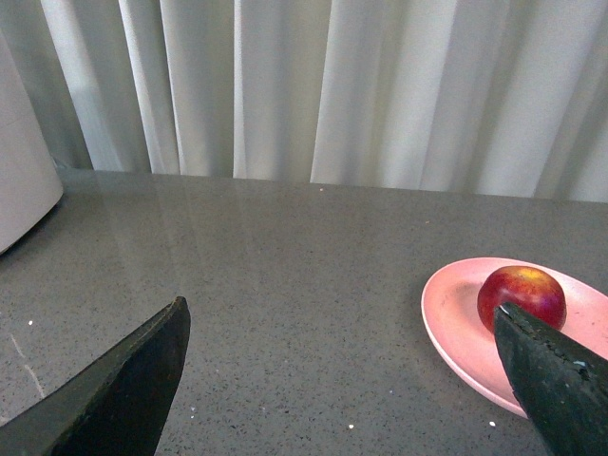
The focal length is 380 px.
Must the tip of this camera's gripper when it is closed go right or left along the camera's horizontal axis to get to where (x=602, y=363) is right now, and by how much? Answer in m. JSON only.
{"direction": "right", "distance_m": 0.050}

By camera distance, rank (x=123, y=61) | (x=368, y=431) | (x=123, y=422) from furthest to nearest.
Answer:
(x=123, y=61)
(x=368, y=431)
(x=123, y=422)

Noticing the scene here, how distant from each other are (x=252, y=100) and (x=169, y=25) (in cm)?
16.9

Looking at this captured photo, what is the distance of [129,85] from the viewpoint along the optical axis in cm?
71.3

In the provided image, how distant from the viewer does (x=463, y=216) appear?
64.1 centimetres

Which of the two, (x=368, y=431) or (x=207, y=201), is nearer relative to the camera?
(x=368, y=431)

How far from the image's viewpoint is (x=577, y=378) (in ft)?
0.238

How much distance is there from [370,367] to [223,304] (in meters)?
0.186

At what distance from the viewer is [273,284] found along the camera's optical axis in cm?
48.4

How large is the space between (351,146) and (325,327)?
395 millimetres

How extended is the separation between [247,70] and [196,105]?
0.124m

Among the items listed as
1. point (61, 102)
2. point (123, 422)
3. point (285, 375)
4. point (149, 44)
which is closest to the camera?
point (123, 422)

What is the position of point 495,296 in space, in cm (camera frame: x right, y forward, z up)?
(19.6, 38.4, -6.4)

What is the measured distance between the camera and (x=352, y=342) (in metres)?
0.400

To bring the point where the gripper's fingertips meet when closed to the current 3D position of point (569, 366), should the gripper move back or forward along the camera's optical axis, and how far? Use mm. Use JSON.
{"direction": "back", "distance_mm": 28}

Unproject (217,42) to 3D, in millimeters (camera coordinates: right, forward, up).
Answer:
(-147, 640, 325)

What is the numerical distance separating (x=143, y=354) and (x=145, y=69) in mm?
690

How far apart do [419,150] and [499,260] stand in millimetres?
265

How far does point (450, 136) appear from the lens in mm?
662

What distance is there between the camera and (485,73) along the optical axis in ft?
1.994

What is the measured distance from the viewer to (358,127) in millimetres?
684

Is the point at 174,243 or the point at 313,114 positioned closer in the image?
the point at 174,243

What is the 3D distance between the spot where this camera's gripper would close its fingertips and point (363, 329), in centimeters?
33.0

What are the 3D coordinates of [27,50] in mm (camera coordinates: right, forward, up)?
(-502, 682, 332)

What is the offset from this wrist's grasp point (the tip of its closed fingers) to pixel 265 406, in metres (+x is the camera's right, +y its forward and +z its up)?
(-0.043, 0.235, -0.132)

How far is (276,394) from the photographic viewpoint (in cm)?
34.6

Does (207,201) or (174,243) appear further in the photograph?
(207,201)
